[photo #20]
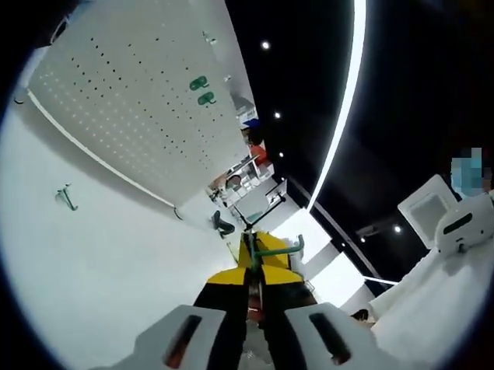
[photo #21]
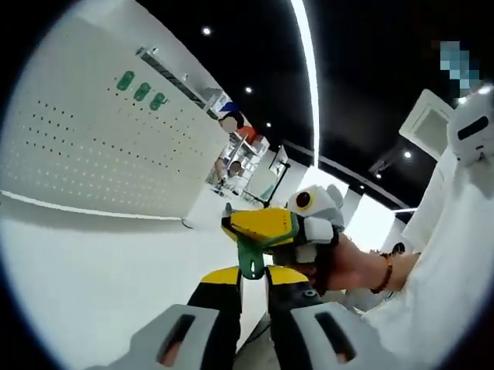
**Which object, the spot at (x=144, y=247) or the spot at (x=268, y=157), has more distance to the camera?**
The spot at (x=268, y=157)

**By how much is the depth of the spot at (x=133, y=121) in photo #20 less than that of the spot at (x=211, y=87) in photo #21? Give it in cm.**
275.3 cm

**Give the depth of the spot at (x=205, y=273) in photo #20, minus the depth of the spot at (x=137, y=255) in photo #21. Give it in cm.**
17.1 cm

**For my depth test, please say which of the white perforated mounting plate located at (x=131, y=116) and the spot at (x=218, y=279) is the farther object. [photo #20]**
The white perforated mounting plate located at (x=131, y=116)

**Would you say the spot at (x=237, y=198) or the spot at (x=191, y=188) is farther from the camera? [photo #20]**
The spot at (x=237, y=198)

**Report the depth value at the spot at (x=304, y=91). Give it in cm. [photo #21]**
Roughly 263.1 cm

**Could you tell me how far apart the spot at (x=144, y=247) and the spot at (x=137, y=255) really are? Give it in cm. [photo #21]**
Roughly 3.9 cm

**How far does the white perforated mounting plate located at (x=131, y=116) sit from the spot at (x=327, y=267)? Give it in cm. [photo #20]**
Roughly 579.8 cm

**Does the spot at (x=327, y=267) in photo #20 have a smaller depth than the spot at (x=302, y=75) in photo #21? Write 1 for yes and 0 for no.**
0

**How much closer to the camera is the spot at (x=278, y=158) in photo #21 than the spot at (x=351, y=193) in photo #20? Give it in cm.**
95.4 cm

